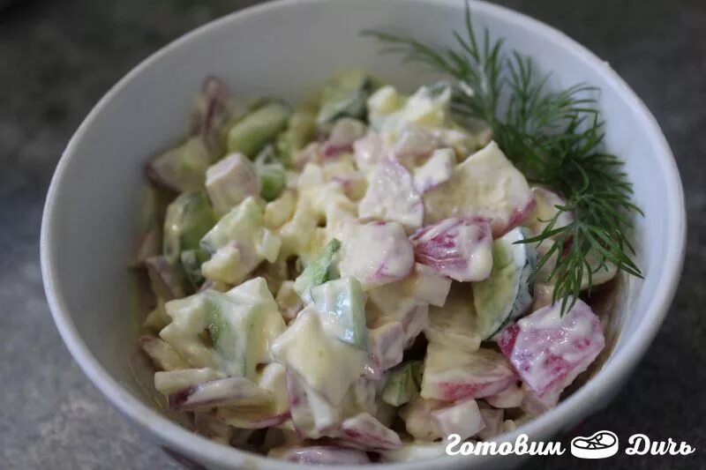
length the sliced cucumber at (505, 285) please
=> 0.025 meters.
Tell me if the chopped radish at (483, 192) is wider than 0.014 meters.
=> Yep.
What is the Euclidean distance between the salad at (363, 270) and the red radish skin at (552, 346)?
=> 0.043 meters.
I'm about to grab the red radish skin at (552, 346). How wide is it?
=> 0.020 meters.
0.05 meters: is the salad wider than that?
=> Yep.
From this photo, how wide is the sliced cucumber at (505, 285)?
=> 0.013 meters.
